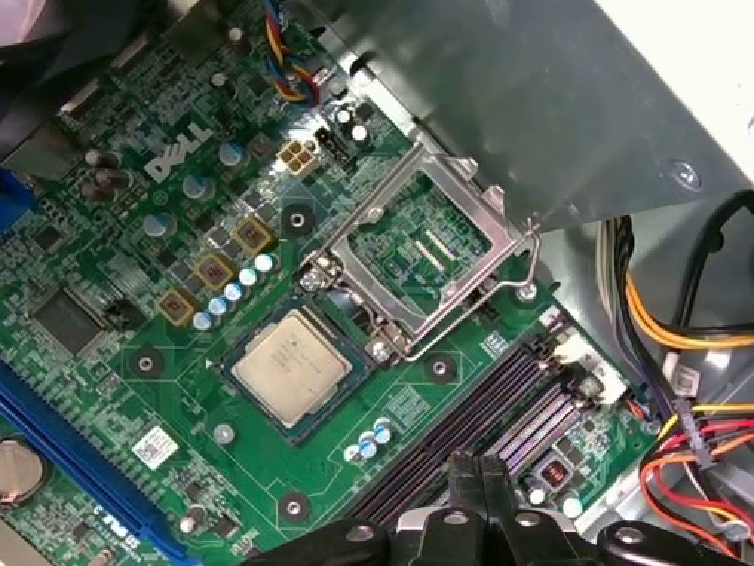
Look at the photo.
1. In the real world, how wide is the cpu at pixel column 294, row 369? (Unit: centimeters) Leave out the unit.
3.4
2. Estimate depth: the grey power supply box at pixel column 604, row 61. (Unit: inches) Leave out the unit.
3.4
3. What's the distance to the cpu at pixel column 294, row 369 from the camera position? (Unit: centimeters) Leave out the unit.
20.8
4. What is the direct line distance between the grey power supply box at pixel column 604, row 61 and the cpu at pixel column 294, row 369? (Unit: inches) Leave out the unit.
6.2
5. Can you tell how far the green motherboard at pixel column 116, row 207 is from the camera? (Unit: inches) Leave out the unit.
8.1
